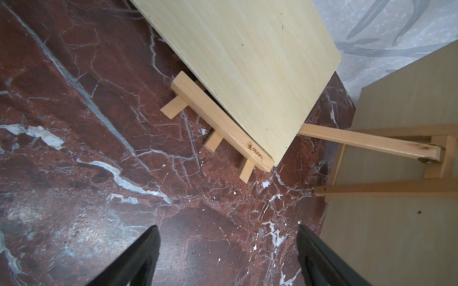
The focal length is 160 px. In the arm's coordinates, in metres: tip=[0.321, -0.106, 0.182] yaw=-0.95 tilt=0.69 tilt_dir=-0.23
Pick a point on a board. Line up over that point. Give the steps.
Board: at (258, 50)
Where the gripper would land: (167, 175)
Error right in the picture ~ 0.138 m
Error up in the picture ~ 0.188 m
Picture right, in the arm's axes = (cos(yaw), sin(yaw)) = (cos(-0.95), sin(-0.95)) = (0.582, -0.813)
Picture up, in the arm's axes = (-sin(yaw), cos(yaw)) = (0.813, 0.582)
Move = error right * picture right + error up * picture up = 0.138 * (0.582, -0.813) + 0.188 * (0.813, 0.582) = (0.233, -0.003) m
New position = tip + move = (0.321, -0.106) + (0.233, -0.003) = (0.554, -0.109) m
Length of the move = sqrt(0.233**2 + (-0.003)**2) = 0.233 m
Lined up before moving (within 0.02 m)? 0.233 >= 0.02, so no
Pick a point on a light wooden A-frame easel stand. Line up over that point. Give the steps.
Light wooden A-frame easel stand: at (191, 96)
Where the gripper would land: (167, 175)
Error right in the picture ~ 0.022 m
Error up in the picture ~ 0.102 m
Picture right, in the arm's axes = (cos(yaw), sin(yaw)) = (cos(-0.95), sin(-0.95)) = (0.582, -0.813)
Picture up, in the arm's axes = (-sin(yaw), cos(yaw)) = (0.813, 0.582)
Move = error right * picture right + error up * picture up = 0.022 * (0.582, -0.813) + 0.102 * (0.813, 0.582) = (0.096, 0.041) m
New position = tip + move = (0.321, -0.106) + (0.096, 0.041) = (0.417, -0.065) m
Length of the move = sqrt(0.096**2 + 0.041**2) = 0.104 m
Lined up before moving (within 0.02 m)? 0.104 >= 0.02, so no
